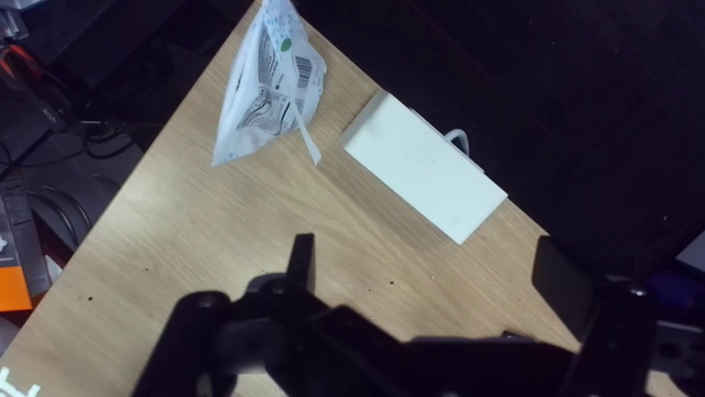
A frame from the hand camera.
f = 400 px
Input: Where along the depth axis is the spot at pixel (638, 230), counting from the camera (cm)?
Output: 126.9cm
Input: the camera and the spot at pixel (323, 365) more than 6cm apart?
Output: yes
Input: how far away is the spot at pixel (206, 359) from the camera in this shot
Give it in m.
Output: 0.087m
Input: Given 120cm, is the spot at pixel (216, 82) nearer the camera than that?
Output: yes
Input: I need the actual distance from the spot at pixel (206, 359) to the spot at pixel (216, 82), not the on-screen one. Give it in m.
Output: 0.440m
